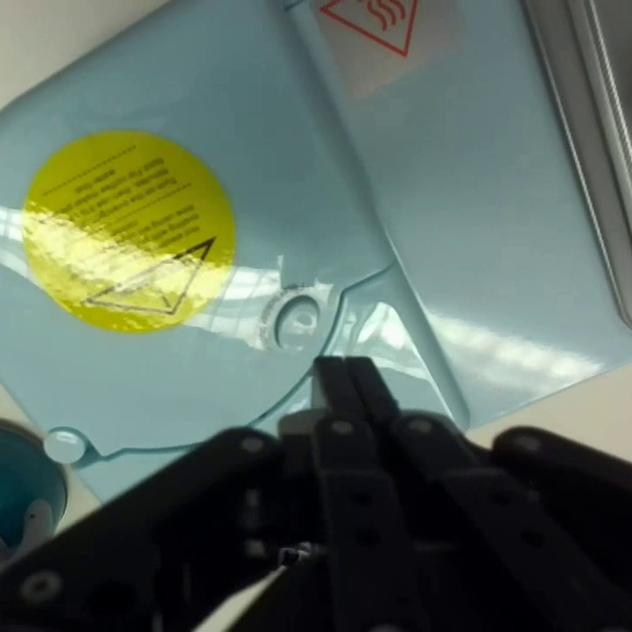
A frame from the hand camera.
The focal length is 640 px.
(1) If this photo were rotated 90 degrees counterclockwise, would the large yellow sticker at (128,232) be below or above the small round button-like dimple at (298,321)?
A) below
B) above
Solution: A)
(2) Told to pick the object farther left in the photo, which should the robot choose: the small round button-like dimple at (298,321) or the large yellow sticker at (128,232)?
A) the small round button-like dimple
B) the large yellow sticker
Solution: B)
